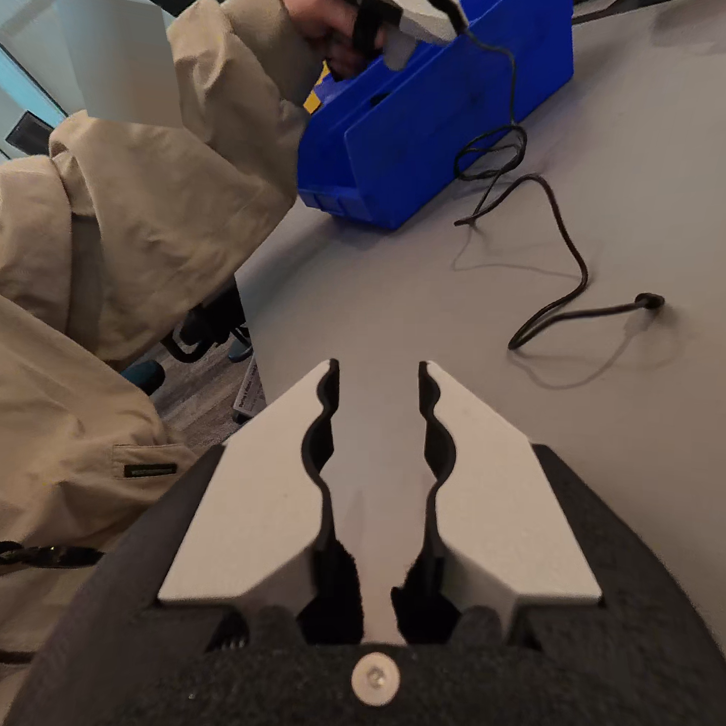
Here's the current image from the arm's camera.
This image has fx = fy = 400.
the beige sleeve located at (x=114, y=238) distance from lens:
0.38m
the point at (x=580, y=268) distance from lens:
0.24m
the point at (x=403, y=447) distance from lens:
0.22m
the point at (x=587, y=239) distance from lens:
0.26m
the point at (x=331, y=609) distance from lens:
0.17m
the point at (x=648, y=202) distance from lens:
0.26m
